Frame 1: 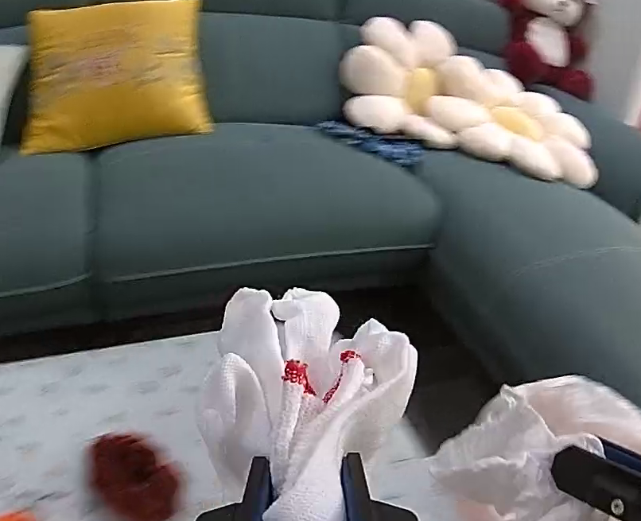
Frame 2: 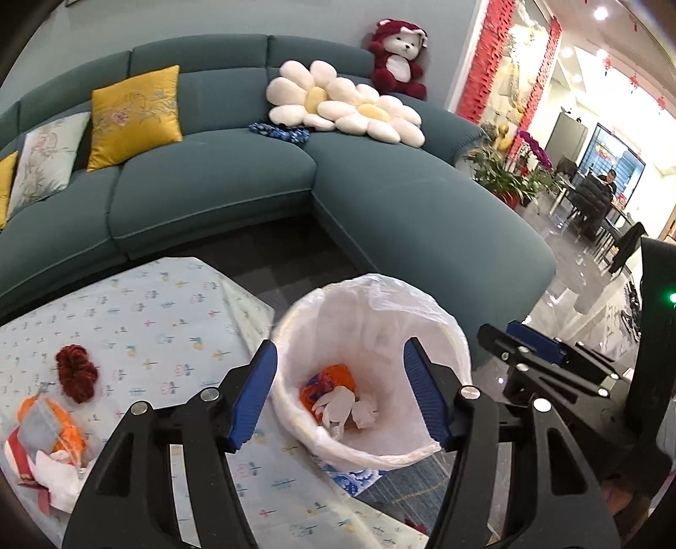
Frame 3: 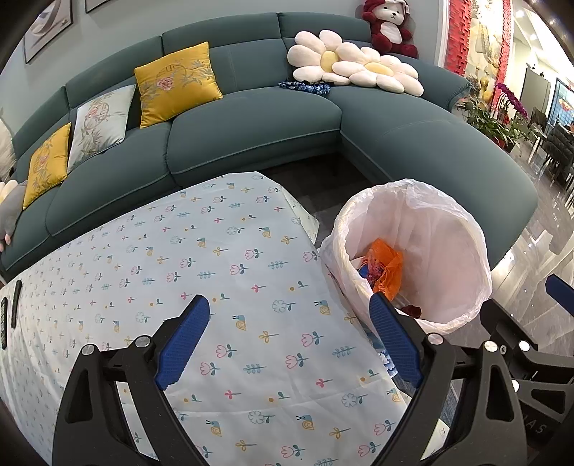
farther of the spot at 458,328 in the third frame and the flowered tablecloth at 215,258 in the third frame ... The flowered tablecloth at 215,258 in the third frame.
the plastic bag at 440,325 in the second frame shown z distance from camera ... 0.34 m.
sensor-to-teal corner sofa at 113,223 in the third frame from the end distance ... 0.79 m.
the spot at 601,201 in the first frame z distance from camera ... 1.26 m.
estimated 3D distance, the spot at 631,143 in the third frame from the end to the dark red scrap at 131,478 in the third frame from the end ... 1.67 m.
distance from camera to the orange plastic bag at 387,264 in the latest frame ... 0.40 m.
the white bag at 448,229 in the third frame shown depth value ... 0.31 m.
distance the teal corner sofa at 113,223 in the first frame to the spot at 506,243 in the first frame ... 0.73 m.
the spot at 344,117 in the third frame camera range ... 0.78 m.
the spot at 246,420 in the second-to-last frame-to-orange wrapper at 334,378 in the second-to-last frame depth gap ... 0.40 m.
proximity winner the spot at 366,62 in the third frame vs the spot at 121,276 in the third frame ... The spot at 121,276 in the third frame.
